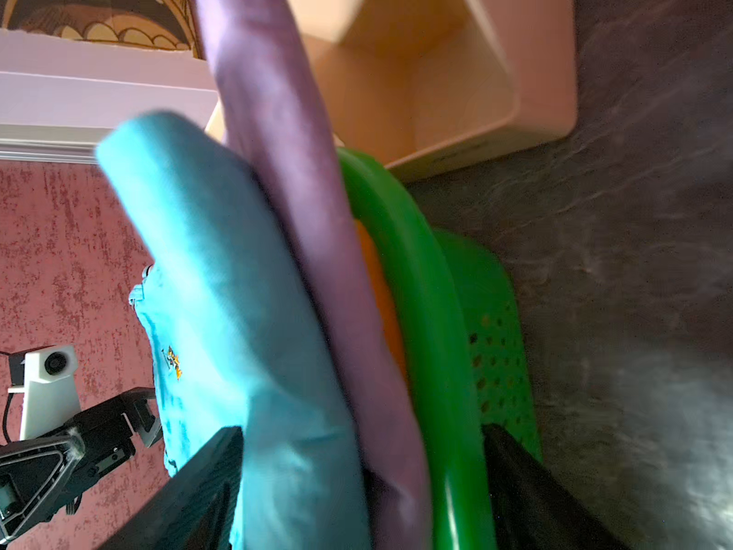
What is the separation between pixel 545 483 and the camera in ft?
0.223

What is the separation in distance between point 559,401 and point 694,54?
0.127 m

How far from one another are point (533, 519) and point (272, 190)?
3.48 inches

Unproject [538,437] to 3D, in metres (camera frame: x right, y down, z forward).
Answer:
(0.083, 0.074, 0.154)

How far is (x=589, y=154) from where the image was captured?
125mm

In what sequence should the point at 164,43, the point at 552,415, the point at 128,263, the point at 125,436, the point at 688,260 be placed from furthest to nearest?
the point at 128,263 → the point at 125,436 → the point at 164,43 → the point at 552,415 → the point at 688,260

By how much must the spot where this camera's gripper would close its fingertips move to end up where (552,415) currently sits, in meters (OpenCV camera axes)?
(0.090, 0.011, 0.052)

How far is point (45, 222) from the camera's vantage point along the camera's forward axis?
62.3cm

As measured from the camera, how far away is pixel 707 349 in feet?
0.347

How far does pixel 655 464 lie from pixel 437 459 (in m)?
0.105

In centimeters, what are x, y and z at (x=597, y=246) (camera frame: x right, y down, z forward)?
(9.2, -1.0, 12.6)

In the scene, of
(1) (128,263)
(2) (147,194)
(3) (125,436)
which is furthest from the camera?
(1) (128,263)

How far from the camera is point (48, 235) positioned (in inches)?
24.60

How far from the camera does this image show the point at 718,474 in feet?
0.351

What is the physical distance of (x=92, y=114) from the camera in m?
0.219

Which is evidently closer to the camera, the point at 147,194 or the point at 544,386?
the point at 147,194

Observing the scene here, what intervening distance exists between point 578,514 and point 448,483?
0.99 inches

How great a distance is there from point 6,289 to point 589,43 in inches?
36.59

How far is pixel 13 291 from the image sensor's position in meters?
0.587

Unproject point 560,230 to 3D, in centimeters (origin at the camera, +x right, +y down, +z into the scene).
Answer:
(8.3, -1.8, 13.6)

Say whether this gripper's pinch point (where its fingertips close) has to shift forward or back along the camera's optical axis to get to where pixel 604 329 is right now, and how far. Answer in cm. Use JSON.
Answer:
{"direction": "forward", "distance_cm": 3.2}

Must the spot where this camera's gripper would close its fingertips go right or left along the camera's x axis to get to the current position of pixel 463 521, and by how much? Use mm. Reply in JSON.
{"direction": "right", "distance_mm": 26}

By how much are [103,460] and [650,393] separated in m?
0.470

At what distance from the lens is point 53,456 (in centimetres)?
26.5

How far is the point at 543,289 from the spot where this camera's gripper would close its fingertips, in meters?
0.107

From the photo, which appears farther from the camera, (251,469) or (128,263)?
(128,263)

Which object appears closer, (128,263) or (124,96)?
(124,96)
